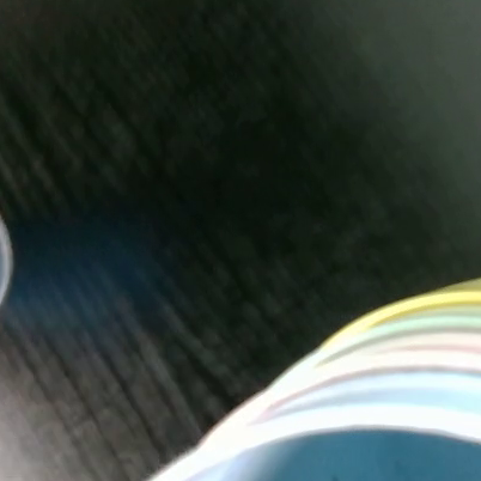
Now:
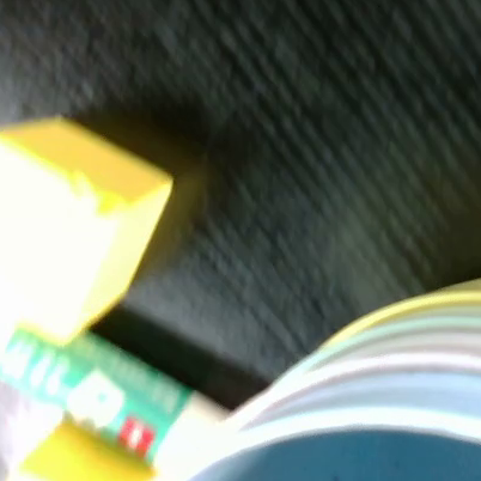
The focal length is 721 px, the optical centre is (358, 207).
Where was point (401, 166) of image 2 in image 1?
out of view
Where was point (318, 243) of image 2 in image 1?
out of view
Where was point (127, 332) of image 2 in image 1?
out of view
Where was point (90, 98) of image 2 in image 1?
out of view
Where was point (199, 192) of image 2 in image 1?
out of view
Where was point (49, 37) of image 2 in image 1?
out of view
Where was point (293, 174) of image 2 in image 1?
out of view
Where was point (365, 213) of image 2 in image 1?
out of view
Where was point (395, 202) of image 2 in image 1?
out of view
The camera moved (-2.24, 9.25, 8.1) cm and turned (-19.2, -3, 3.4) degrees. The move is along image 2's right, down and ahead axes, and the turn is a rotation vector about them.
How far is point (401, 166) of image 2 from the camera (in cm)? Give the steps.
In image 1: out of view, so can't triangulate
Depth ≈ 20.8 cm
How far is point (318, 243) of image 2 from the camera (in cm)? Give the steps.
In image 1: out of view, so can't triangulate
Depth ≈ 21.4 cm
